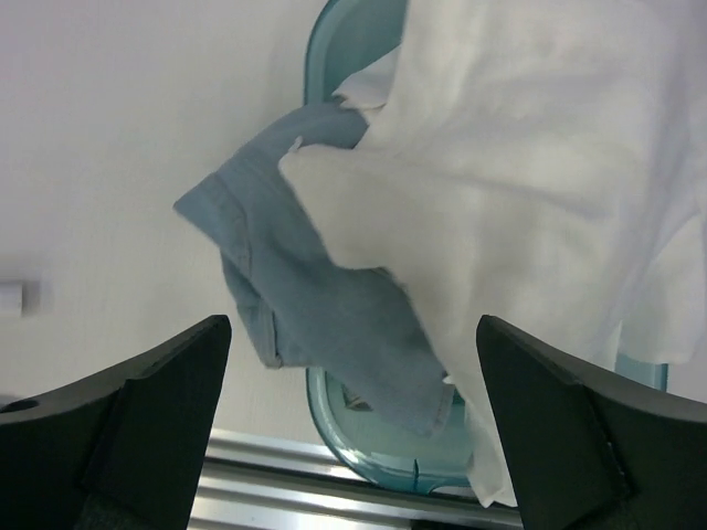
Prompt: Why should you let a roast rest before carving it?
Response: Resting lets the juices settle back into the meat, so less runs out when it is cut.

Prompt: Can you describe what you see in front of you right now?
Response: I see a translucent teal container with white fabric and a blue denim-like garment draped over it, both spilling past its rim. The container sits on a pale surface, with a shiny metal rail running along the bottom of the view. My two dark gripper fingers are visible at the lower left and lower right.

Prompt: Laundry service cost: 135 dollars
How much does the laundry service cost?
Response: 135 dollars

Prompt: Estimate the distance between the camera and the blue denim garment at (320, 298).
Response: Its depth is about 26.8 cm.

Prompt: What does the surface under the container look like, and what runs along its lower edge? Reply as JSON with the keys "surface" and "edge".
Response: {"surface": "plain, pale off-white", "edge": "shiny silver metal rail"}

